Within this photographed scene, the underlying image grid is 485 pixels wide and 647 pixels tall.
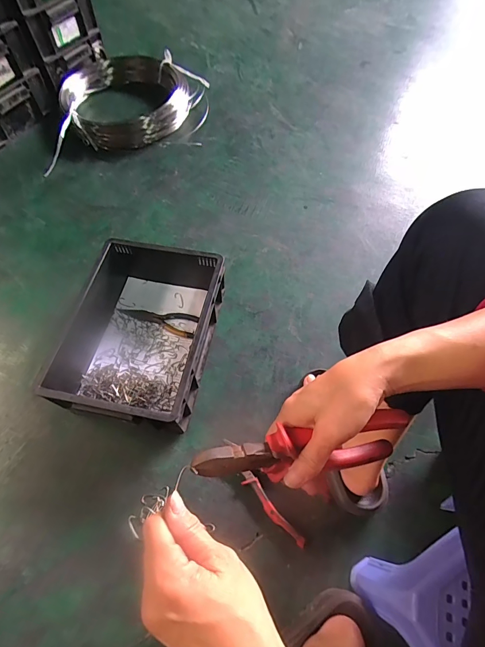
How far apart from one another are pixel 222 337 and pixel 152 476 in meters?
0.29

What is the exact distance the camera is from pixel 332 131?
3.512ft

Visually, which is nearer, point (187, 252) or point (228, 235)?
point (187, 252)

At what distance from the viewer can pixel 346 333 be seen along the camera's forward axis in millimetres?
464

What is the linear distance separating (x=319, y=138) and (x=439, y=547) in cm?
102.9

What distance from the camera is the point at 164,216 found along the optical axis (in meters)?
0.90

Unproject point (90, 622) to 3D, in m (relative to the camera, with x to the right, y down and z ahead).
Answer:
(-0.225, 0.443, 0.498)

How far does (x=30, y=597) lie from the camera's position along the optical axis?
1.673ft

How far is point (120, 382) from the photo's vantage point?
25.72 inches

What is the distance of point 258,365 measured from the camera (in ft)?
2.27

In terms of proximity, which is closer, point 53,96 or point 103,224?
point 103,224

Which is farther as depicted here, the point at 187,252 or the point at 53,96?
the point at 53,96

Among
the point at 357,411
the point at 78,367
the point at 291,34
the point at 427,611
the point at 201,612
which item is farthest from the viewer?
the point at 291,34

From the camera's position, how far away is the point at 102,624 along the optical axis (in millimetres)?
497

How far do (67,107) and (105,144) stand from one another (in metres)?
0.17

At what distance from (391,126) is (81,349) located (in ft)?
3.62

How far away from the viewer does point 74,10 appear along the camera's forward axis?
105.3 centimetres

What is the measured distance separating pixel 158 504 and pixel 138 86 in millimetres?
1278

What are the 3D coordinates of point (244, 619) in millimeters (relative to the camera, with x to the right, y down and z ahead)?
(1, 175, 199)

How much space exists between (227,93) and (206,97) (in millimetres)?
102

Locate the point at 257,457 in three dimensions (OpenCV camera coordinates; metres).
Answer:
(0.012, 0.105, 0.268)

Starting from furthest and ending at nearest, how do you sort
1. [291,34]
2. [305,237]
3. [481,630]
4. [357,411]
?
[291,34]
[305,237]
[481,630]
[357,411]

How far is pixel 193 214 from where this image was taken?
903 millimetres
